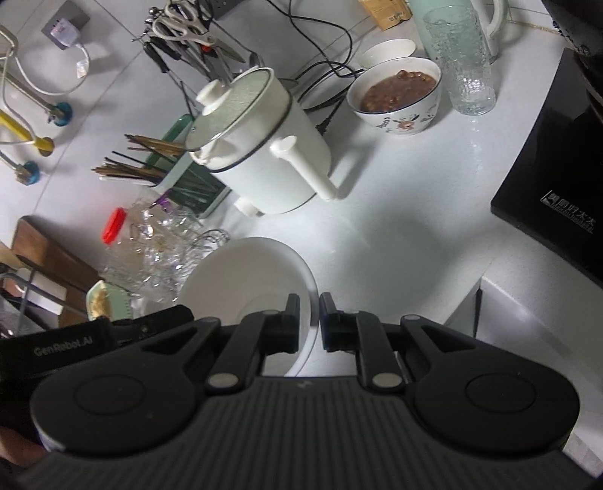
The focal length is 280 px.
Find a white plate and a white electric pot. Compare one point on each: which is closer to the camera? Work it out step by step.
White plate: at (248, 276), depth: about 18.5 cm
White electric pot: at (254, 137), depth: about 32.4 cm
Compare the depths: 18.5 < 32.4
Answer: white plate
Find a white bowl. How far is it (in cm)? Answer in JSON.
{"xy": [413, 118], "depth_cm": 32.5}
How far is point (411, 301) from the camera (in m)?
0.27
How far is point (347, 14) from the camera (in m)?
0.58
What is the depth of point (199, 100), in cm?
33.2
